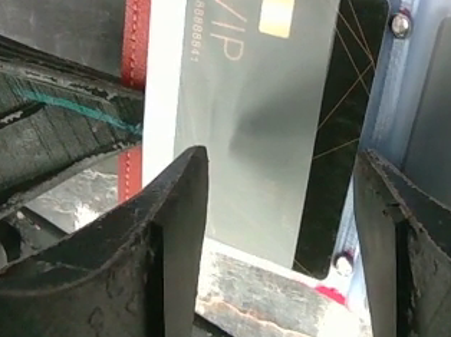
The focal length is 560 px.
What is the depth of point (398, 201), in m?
0.106
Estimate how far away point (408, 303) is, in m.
0.086
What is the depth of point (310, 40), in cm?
14.2
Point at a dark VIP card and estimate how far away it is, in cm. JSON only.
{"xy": [282, 48], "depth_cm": 14.6}
